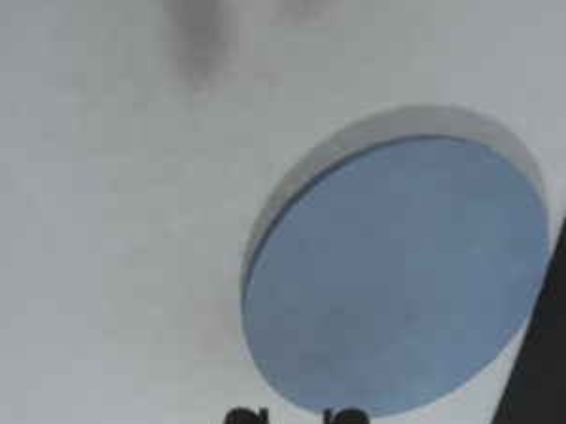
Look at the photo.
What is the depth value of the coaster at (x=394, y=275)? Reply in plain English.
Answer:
It's roughly 14.4cm from the lens.
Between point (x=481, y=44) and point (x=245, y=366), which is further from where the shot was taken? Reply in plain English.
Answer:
Probably point (x=245, y=366).
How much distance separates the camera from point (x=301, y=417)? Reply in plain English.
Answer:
Point (x=301, y=417) sits about 16.5cm away.
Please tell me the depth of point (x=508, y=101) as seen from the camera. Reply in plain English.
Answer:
It's roughly 13.3cm from the lens.
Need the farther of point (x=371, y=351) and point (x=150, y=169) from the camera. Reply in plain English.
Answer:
Point (x=371, y=351), I'd say.
